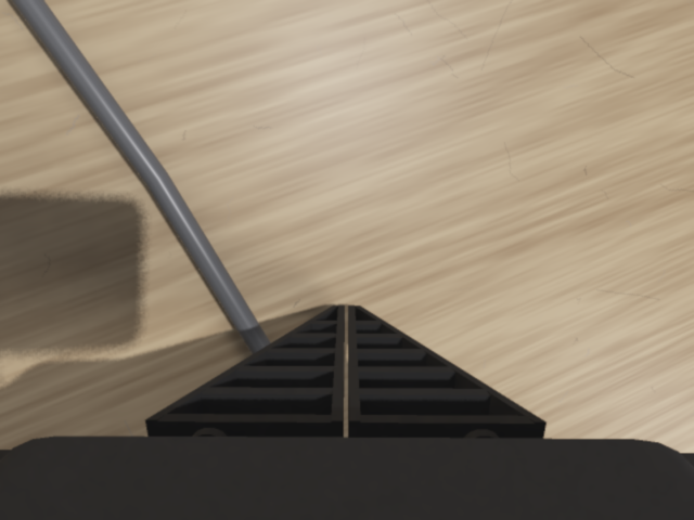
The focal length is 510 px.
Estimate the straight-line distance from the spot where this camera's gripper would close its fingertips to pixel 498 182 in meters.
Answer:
0.053

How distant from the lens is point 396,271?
13.2 cm

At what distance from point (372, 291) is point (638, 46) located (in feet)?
0.323

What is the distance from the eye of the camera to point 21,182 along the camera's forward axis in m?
0.106

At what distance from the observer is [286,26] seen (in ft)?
0.376

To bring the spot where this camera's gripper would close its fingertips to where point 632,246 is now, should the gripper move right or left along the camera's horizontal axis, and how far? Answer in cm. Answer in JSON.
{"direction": "right", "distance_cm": 8.4}

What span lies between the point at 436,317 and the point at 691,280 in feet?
0.280

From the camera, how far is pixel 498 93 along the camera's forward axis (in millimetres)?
131

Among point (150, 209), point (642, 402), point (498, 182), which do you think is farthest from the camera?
point (642, 402)

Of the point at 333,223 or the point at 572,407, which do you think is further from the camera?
the point at 572,407

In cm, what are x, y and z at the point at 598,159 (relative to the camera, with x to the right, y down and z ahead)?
(6.9, -2.8, 14.2)

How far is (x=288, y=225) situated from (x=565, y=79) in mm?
82

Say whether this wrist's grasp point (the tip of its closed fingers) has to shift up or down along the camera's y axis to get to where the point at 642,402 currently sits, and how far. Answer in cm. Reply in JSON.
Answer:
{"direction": "down", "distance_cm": 3.1}

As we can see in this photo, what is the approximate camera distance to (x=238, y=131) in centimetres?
11.6

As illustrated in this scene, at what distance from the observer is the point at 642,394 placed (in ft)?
0.528

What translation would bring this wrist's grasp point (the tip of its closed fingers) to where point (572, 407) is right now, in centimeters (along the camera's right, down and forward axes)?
(6.8, 3.1, 2.9)

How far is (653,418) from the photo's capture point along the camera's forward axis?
16.4 cm

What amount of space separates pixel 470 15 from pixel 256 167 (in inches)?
2.53

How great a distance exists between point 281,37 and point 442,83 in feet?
0.133

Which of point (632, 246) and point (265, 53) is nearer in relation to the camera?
point (265, 53)

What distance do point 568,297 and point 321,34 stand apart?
0.322 feet

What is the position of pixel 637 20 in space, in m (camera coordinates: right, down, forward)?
(0.078, -0.064, 0.137)

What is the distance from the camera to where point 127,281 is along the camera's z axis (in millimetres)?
115

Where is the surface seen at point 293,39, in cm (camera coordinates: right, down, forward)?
(-1.2, -5.0, 11.5)

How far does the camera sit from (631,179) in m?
0.146

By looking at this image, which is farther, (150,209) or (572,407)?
(572,407)

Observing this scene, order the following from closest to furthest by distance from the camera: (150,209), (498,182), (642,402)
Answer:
(150,209)
(498,182)
(642,402)
